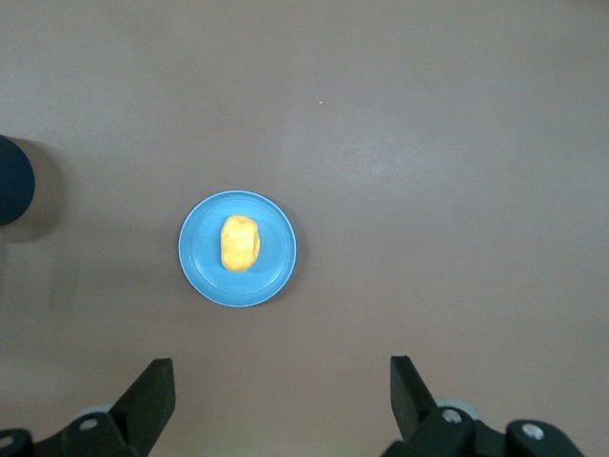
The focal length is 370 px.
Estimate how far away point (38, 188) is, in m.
0.63
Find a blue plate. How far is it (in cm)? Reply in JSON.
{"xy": [250, 288], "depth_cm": 63.9}
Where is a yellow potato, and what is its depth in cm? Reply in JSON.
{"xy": [240, 240], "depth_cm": 58.9}
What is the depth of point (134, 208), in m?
0.63
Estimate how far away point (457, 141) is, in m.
0.62
